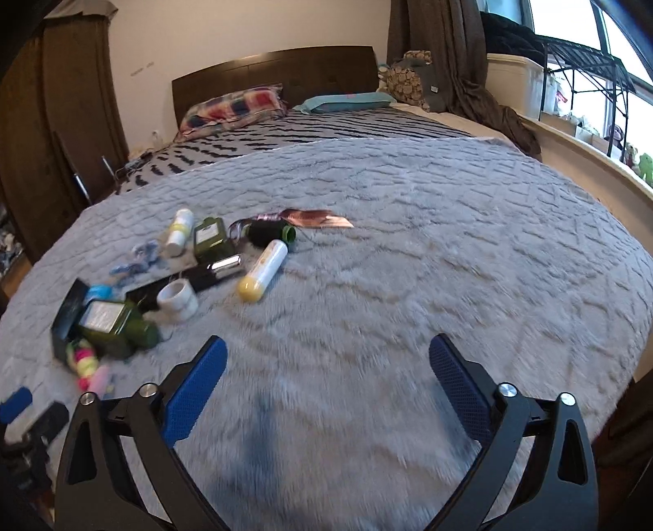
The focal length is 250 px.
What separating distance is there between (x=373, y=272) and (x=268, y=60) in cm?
181.0

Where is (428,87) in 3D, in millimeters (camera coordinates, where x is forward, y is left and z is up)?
(1106, -609, 1071)

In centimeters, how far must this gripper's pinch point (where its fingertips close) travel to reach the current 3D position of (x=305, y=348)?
3.6

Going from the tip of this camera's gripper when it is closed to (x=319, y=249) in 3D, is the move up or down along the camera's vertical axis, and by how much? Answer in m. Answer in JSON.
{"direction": "up", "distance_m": 0.055}

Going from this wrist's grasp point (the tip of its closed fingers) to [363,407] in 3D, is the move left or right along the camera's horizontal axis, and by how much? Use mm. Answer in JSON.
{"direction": "right", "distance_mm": 20}

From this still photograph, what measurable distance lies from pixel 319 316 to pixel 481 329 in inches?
4.62

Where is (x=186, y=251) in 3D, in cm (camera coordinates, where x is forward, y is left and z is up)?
(27.5, 17.1, 2.1)

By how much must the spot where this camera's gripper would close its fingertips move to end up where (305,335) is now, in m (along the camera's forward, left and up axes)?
(0.037, 0.015, -0.009)

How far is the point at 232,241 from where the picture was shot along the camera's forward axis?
0.249m

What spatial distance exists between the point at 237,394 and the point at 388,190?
301 millimetres

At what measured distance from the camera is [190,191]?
441 mm

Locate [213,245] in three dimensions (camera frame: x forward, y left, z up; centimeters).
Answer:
(23.1, 11.1, 2.3)

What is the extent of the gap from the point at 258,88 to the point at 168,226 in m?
1.317

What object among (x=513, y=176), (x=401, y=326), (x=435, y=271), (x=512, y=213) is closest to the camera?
(x=401, y=326)

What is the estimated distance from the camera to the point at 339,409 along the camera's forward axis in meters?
0.125

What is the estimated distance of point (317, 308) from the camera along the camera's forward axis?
183 millimetres

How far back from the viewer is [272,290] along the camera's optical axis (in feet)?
0.673

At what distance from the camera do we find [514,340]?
13.5cm

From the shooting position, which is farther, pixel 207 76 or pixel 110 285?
pixel 207 76

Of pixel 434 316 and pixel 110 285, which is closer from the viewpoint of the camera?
pixel 434 316

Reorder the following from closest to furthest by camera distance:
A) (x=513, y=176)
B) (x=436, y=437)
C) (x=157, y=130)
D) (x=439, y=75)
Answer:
(x=436, y=437) < (x=513, y=176) < (x=439, y=75) < (x=157, y=130)

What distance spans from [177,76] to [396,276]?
2.017 metres

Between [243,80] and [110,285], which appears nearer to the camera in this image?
[110,285]

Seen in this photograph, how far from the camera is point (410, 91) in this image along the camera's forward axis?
1.208 meters

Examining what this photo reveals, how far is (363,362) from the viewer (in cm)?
14.5

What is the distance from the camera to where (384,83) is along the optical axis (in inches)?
55.04

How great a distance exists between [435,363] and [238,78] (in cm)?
188.9
